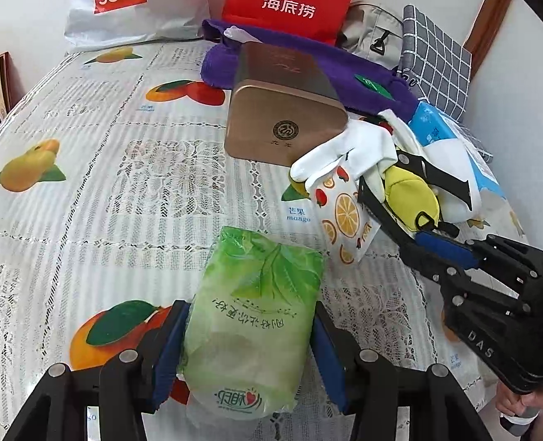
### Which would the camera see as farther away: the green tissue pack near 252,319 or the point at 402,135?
The point at 402,135

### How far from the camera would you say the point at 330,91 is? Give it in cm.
16.8 cm

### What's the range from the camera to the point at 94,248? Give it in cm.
11.9 cm

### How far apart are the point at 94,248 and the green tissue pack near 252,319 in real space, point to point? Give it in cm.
9.9 cm

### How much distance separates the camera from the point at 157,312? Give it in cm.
11.1 cm

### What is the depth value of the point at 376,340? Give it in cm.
13.6 cm

